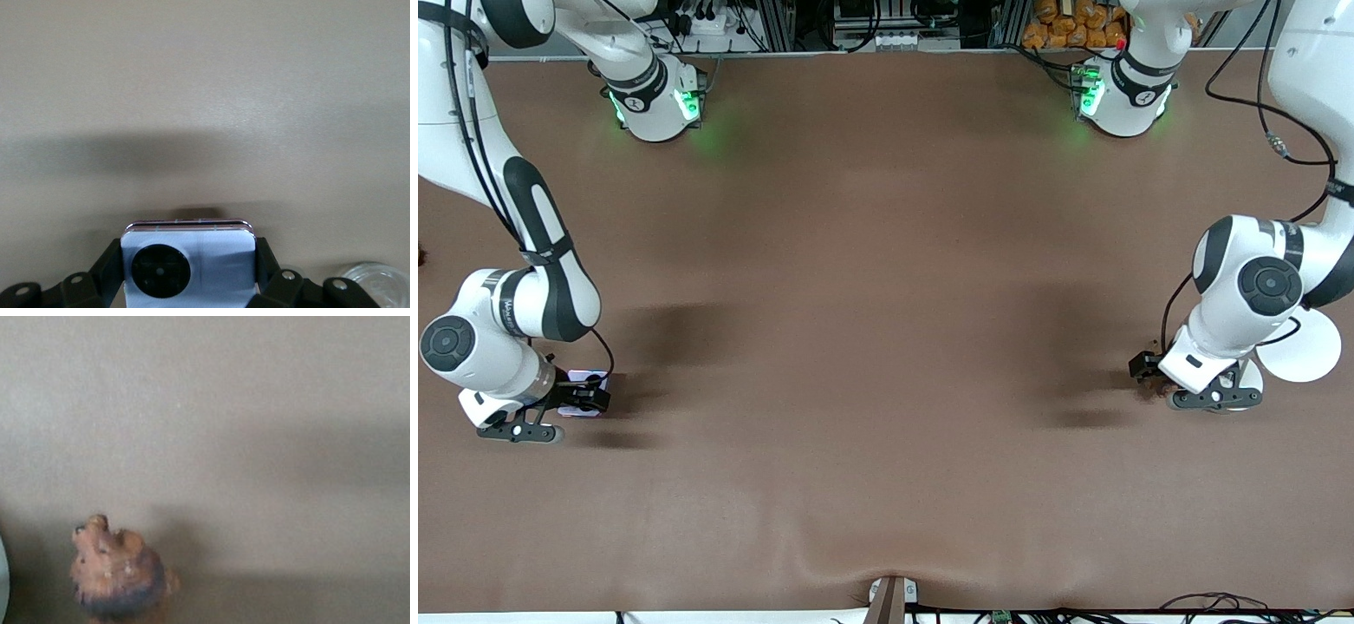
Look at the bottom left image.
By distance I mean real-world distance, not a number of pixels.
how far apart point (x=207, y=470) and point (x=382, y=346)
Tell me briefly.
Roughly 9.6 centimetres.

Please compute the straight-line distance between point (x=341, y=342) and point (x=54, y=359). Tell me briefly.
13.2 centimetres

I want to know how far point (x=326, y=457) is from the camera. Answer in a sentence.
Point (x=326, y=457) sits about 24.0 centimetres away.

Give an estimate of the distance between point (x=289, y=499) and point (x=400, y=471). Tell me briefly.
Straight line: 5.1 centimetres.

